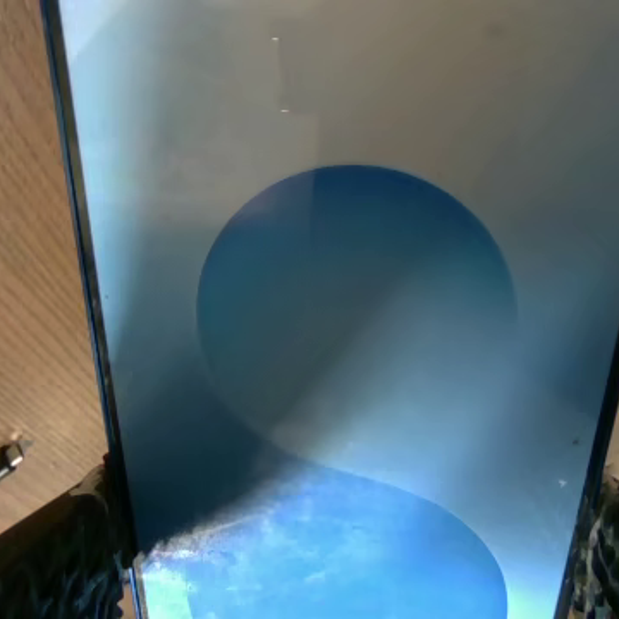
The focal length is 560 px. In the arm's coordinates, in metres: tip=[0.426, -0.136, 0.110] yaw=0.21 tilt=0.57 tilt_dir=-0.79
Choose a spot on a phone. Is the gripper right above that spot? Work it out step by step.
Phone: at (370, 171)
Where the gripper would land: (351, 507)
Error right in the image ≈ 0.011 m
Error up in the image ≈ 0.050 m
Image right, in the arm's axes = (cos(yaw), sin(yaw)) = (cos(0.21), sin(0.21)) = (0.978, 0.208)
Image up, in the arm's axes = (-sin(yaw), cos(yaw)) = (-0.208, 0.978)
Move = error right × image right + error up × image up = 0.011 × (0.978, 0.208) + 0.050 × (-0.208, 0.978) = (0.000, 0.051) m
Goal = tip + move = (0.426, -0.136) + (0.000, 0.051) = (0.426, -0.085) m
Length of the move = √(0.000² + 0.051²) = 0.051 m
Lined up (within 0.02 m)? 0.051 ≥ 0.02, so no
